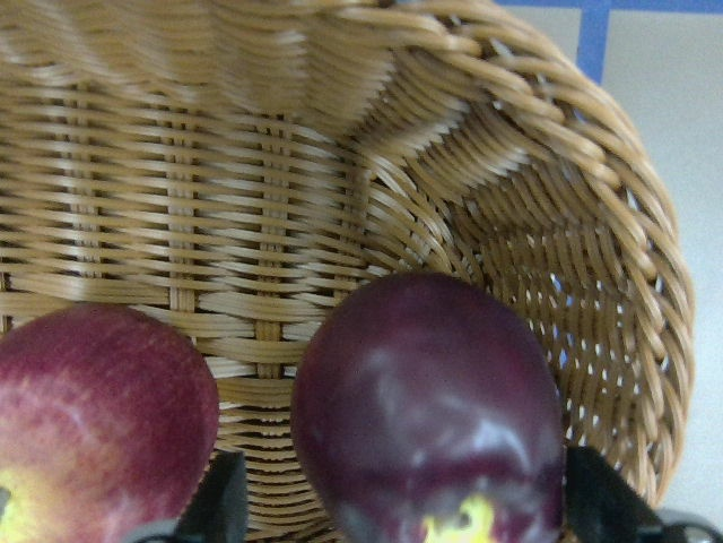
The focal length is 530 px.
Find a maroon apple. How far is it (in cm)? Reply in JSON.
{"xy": [427, 410], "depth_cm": 12.8}
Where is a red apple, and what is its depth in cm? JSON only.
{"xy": [109, 395], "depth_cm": 13.3}
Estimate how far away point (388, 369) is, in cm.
13.4
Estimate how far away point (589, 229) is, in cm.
14.2
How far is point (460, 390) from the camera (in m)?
0.130
